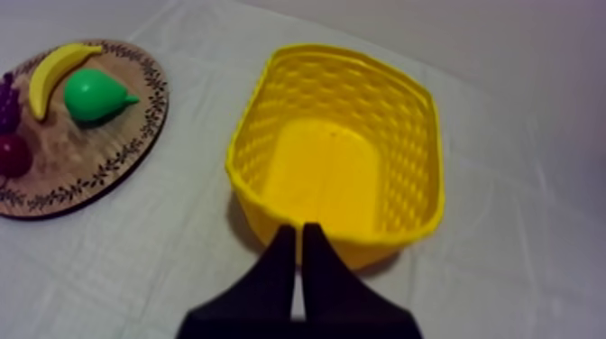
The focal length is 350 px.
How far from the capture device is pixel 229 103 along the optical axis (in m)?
0.434

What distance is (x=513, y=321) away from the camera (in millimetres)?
341

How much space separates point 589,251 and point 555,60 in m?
0.348

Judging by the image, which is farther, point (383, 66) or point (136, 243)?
point (383, 66)

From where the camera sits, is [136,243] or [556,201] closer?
[136,243]

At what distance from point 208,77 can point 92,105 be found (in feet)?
0.554

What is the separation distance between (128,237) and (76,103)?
0.169m

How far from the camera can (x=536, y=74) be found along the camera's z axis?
0.550 m

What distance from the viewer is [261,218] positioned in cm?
26.0

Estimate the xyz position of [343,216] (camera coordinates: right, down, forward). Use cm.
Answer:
(3.2, 4.9, 37.2)

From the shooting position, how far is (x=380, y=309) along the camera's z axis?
0.245ft

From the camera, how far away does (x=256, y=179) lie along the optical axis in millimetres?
345

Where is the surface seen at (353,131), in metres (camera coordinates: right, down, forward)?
(0.049, -0.050, 0.435)

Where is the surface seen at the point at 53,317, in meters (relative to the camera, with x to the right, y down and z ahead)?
(-0.238, 0.135, 0.235)

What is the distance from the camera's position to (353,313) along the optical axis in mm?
74

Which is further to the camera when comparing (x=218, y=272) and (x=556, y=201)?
(x=556, y=201)

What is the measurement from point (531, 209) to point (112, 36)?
708mm

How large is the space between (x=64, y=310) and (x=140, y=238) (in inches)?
4.23

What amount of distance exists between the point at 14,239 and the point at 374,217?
0.395 meters

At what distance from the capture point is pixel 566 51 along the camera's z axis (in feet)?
1.632

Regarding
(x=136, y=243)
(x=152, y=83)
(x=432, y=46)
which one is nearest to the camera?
(x=136, y=243)

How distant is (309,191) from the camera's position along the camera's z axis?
1.246 feet

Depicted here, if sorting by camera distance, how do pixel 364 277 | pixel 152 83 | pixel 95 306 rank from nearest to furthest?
pixel 95 306 < pixel 364 277 < pixel 152 83
